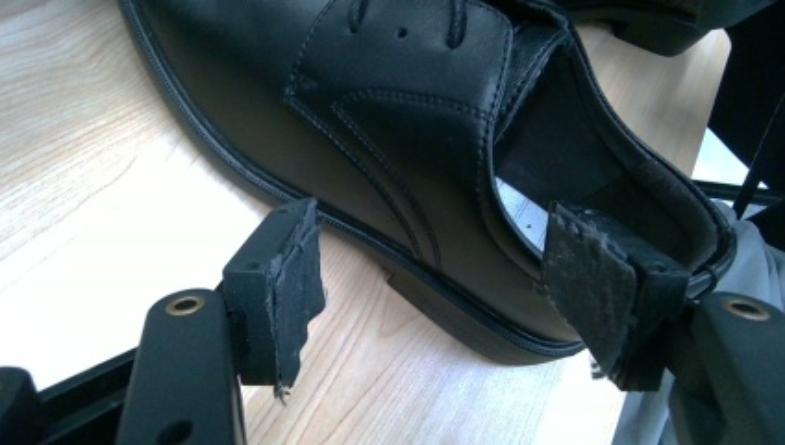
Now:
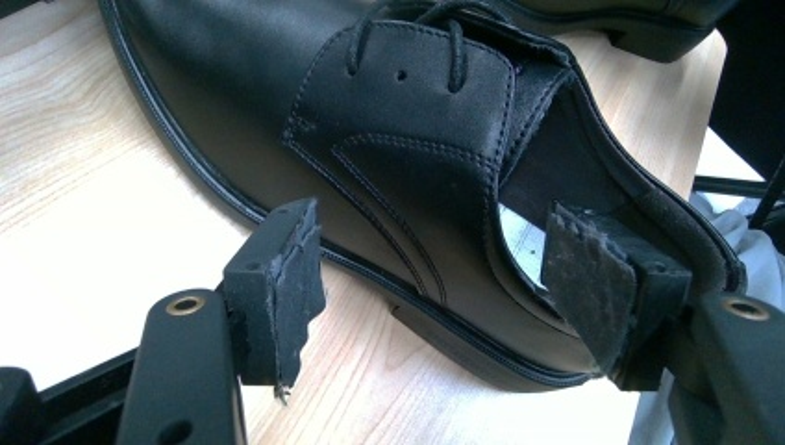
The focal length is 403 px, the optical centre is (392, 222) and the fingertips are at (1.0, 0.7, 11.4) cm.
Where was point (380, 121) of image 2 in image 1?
[379, 77]
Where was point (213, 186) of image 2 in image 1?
[215, 148]
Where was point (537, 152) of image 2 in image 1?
[536, 127]
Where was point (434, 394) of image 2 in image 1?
[426, 362]
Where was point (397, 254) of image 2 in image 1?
[393, 214]
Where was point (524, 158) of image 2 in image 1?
[521, 125]
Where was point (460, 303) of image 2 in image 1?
[454, 266]
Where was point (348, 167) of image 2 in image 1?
[347, 123]
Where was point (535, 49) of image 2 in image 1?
[534, 9]
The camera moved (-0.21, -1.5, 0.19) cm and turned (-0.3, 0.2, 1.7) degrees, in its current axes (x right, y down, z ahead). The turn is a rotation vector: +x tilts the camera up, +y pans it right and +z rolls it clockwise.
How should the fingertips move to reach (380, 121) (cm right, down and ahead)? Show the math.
In image 1: (379, 77)
Lens distortion: small
With the camera's turn undone = (379, 77) rotated by (0.3, -0.2, -1.7) degrees = (373, 75)
Shift in y = 75 − 121 = -46 px
Pixels from centre = 75 − 222 = -147 px
Depth = (focal length × move down − pixels from centre × move ahead) ÷ shift = (403 × (-1.5) − (-147) × 0.19) ÷ (-46) = (-604.5 − (-27.93)) ÷ (-46) = -576.57 ÷ (-46) = 12.5 cm
Right of the camera = (x − centre x) × depth ÷ focal length = (380 − 392) × 12.5 ÷ 403 = -0.4 cm
Down from the camera = (y − centre y) × depth ÷ focal length = (121 − 222) × 12.5 ÷ 403 = -3.1 cm
From the fingertips = (right, down, depth) − fingertips = (-0.4, -3.1, 12.5) − (1.0, 0.7, 11.4) = (-1.4, -3.8, 1.1) cm
Between the fingers? no
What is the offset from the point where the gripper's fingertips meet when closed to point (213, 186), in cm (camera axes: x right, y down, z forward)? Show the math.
In image 1: (215, 148)
Lens distortion: small
With the camera's turn undone = (215, 148) rotated by (0.3, -0.2, -1.7) degrees = (211, 151)
Shift in y = 151 − 186 = -35 px
Pixels from centre = 151 − 222 = -71 px
Depth = (focal length × move down − pixels from centre × move ahead) ÷ shift = (403 × (-1.5) − (-71) × 0.19) ÷ (-35) = (-604.5 − (-13.49)) ÷ (-35) = -591.01 ÷ (-35) = 16.9 cm
Right of the camera = (x − centre x) × depth ÷ focal length = (213 − 392) × 16.9 ÷ 403 = -7.5 cm
Down from the camera = (y − centre y) × depth ÷ focal length = (186 − 222) × 16.9 ÷ 403 = -1.5 cm
From the fingertips = (right, down, depth) − fingertips = (-7.5, -1.5, 16.9) − (1.0, 0.7, 11.4) = (-8.5, -2.2, 5.5) cm
Between the fingers? no
